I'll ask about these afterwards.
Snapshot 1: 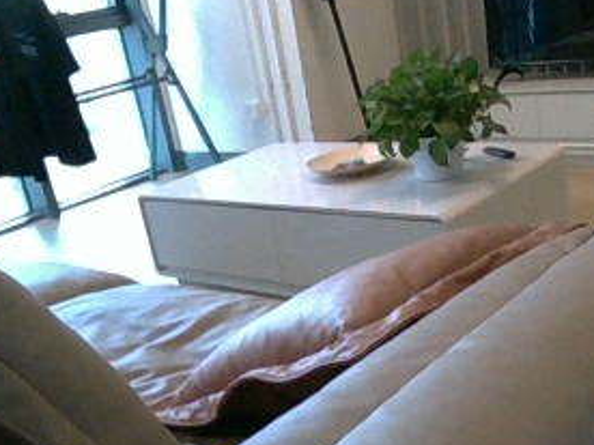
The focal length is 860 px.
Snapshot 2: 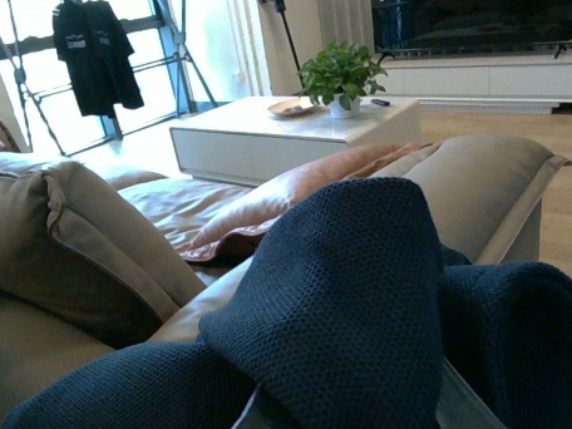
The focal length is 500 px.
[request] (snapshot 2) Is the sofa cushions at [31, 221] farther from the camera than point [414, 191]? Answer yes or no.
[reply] yes
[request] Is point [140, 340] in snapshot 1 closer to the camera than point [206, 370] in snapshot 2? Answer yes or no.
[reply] no
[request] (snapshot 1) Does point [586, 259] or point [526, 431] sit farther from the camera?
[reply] point [586, 259]
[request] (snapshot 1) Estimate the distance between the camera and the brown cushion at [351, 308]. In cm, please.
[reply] ~98.8 centimeters
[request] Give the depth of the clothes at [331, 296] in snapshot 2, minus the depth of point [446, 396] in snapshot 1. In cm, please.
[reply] -55.7 centimeters
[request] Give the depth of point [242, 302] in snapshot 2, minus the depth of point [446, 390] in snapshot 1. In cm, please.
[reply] -55.6 centimeters
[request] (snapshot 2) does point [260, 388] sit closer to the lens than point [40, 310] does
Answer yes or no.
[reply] yes
